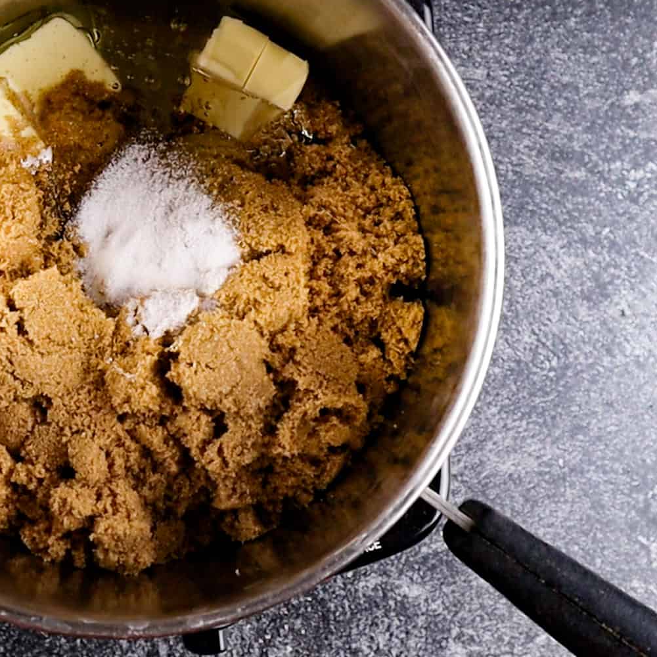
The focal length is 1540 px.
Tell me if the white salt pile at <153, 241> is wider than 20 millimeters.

Yes

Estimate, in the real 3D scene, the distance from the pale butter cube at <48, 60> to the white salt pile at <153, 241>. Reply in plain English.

The direct distance between the pale butter cube at <48, 60> and the white salt pile at <153, 241> works out to 73 millimeters.

